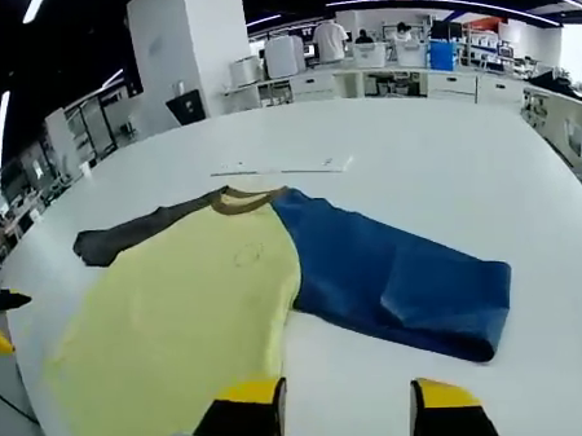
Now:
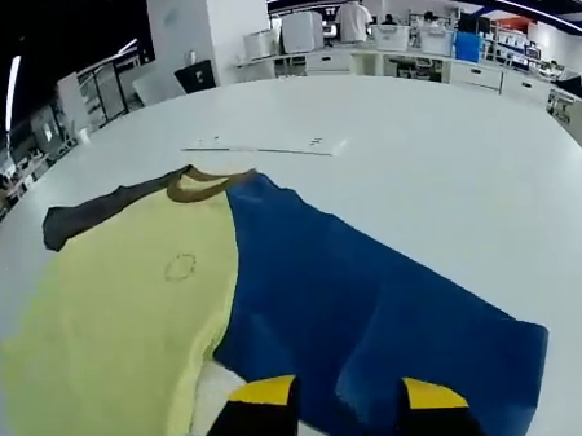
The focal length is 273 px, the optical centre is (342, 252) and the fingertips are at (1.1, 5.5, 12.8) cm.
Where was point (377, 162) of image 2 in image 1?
[379, 173]
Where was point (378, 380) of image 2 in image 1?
[409, 310]
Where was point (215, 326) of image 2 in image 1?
[291, 286]
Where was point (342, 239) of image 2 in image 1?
[367, 227]
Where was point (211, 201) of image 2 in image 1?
[257, 211]
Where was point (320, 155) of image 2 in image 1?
[335, 172]
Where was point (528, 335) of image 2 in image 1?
[495, 269]
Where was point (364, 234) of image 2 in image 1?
[381, 223]
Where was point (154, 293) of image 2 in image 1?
[226, 277]
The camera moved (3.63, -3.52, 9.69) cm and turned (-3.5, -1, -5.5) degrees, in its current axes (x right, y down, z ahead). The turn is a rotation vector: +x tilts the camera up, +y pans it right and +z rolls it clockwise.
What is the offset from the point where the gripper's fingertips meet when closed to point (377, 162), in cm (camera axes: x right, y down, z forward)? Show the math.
Same point in image 1: (379, 173)
Lens distortion: small
With the camera's turn undone = (379, 173) rotated by (3.5, 1, 5.5) degrees = (393, 159)
Disparity in x = 393 − 377 = 16 px
Pixels from centre = 393 − 342 = 51 px
Depth = (focal length × move right − pixels from centre × move ahead) ÷ disparity = (273 × 3.63 − 51 × 9.69) ÷ 16 = (990.99 − 494.19) ÷ 16 = 496.8 ÷ 16 = 31.1 cm
Right of the camera ≈ 4.1 cm
Down from the camera ≈ -10.7 cm
Offset = (right, down, depth) − fingertips = (4.1, -10.7, 31.1) − (1.1, 5.5, 12.8) = (3.0, -16.2, 18.3) cm
Would closing now pinch that exact spot? no
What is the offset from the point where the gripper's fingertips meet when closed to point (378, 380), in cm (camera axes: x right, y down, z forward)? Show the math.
Same point in image 1: (409, 310)
Lens distortion: too large to triangulate
Depth ≈ 13.4 cm
Right of the camera ≈ 1.9 cm
Down from the camera ≈ 6.9 cm
Offset = (right, down, depth) − fingertips = (1.9, 6.9, 13.4) − (1.1, 5.5, 12.8) = (0.8, 1.4, 0.6) cm
Would closing now pinch that exact spot? maybe
